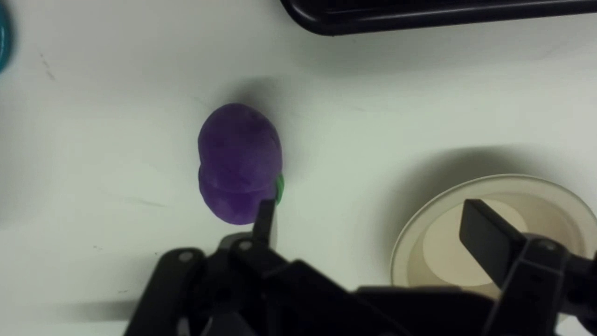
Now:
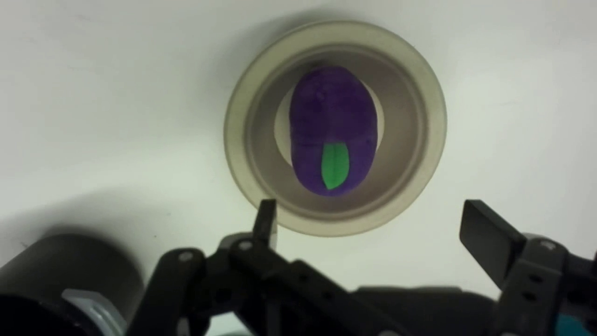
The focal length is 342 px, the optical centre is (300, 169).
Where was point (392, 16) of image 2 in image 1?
[563, 167]
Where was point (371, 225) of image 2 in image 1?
out of view
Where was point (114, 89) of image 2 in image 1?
[299, 174]
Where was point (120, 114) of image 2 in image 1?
[296, 194]
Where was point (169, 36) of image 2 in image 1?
[362, 144]
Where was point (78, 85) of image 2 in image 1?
hidden
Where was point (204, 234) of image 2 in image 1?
hidden
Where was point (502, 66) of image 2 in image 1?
out of view
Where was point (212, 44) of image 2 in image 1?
[396, 157]
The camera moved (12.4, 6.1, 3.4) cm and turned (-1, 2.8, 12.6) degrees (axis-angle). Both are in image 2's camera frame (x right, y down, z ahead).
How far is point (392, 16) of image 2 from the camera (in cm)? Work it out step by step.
In image 1: (563, 167)
Lens distortion: small
With the camera's turn undone = (563, 167) rotated by (1, -2.8, -12.6) degrees = (531, 108)
Parallax in x = 531 - 392 = 139 px
Pixels from centre = 531 - 300 = 231 px
Depth = (focal length * move right - pixels from centre * move ahead) / parallax = (342 * 12.4 - 231 * 3.4) / 139 = (4240.8 - 785.4) / 139 = 3455.4 / 139 = 24.9 cm
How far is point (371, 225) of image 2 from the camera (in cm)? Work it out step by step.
In image 1: out of view, so can't triangulate
Depth by eye: about 26.6 cm
